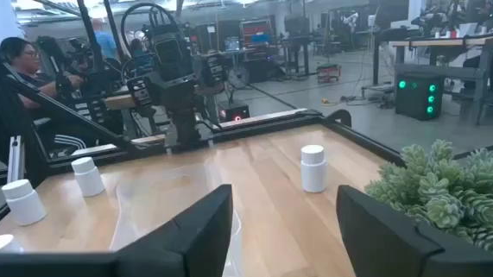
If the gripper swept sideways toward the green spiky plant, which of its sides, left or right, would the gripper reach first, as seen from the camera?
Answer: left
With a horizontal ruler's zero at the left edge of the photo, which has the larger reading, the cap seen at (313, 150) or the green spiky plant?
Answer: the green spiky plant
Ranking the objects by how close they appear to the image's bottom edge, closest first, does the green spiky plant rank above the cap seen at (313, 150)?
Answer: yes
